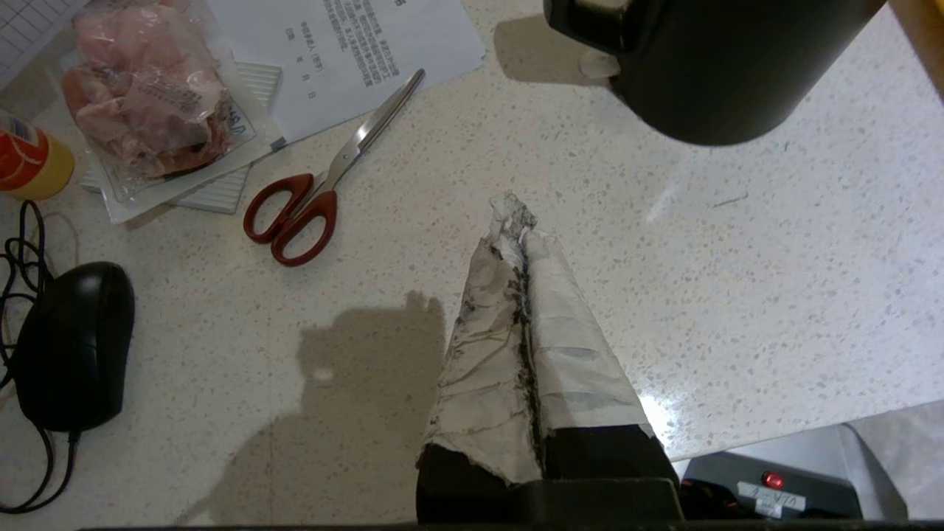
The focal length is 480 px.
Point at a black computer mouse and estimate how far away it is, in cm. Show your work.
Position in the image: (70, 346)
Opposite edges: (59, 431), (81, 265)
Apparent size = sqrt((81 - 59)^2 + (431 - 265)^2) = 167 px
True size: about 11.5 cm
Distance from the camera = focal length * true size / apparent size = 480 * 11.5 / 167 = 33.1 cm
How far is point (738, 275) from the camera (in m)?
0.32
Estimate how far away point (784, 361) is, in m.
0.30
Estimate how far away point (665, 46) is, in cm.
28.5
